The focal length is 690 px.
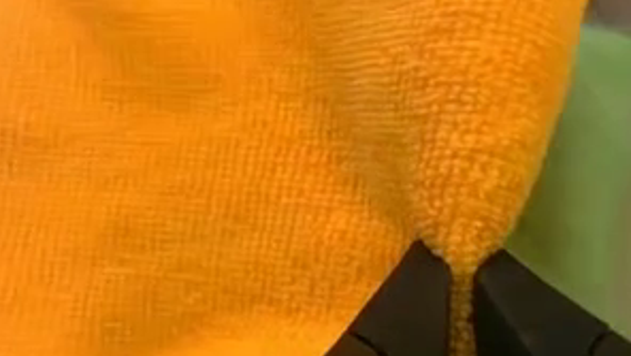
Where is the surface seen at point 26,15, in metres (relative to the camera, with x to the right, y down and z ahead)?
(-0.063, -0.036, 0.162)

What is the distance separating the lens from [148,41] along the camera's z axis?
14.9 centimetres

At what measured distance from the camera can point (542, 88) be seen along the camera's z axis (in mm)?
102

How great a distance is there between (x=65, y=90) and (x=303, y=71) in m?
0.056

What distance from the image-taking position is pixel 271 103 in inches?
5.42

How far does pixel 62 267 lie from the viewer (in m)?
0.147

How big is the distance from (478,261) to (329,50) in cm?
5.2

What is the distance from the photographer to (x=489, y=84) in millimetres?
101

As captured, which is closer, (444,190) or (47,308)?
(444,190)

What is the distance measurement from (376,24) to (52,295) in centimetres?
8.5

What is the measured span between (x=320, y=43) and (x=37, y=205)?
7.0cm

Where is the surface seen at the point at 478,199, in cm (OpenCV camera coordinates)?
(2.4, 0.3, 9.8)

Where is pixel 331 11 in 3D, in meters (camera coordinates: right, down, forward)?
(0.003, -0.031, 0.127)

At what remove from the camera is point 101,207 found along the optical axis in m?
0.147

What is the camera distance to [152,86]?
14.9cm

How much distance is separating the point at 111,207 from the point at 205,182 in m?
0.021

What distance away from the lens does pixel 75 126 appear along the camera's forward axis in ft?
0.504

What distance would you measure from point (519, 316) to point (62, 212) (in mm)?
105

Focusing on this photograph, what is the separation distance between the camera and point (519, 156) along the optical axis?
10.0 centimetres

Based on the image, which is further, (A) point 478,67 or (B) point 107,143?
(B) point 107,143
